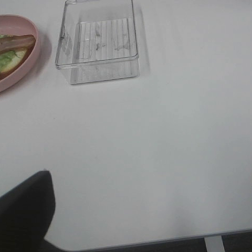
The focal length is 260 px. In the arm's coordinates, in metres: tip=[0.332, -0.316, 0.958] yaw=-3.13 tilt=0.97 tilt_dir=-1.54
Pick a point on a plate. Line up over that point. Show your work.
Plate: at (33, 52)
Spot straight below the gripper: (148, 251)
Gap right in the image ≈ -0.196 m
Gap up in the image ≈ 0.308 m
Image right, in the arm's axes = (cos(yaw), sin(yaw)) = (cos(-3.13), sin(-3.13)) = (-1.000, -0.012)
Image up, in the arm's axes = (-sin(yaw), cos(yaw)) = (0.012, -1.000)
Move = gap right · image right + gap up · image up = -0.196 · (-1.000, -0.012) + 0.308 · (0.012, -1.000) = (0.200, -0.306) m
New position = tip + move = (0.332, -0.316) + (0.200, -0.306) = (0.532, -0.622) m
Length of the move = √(0.200² + (-0.306)²) = 0.366 m
Lined up already (within 0.02 m)? 0.366 ≥ 0.02, so no
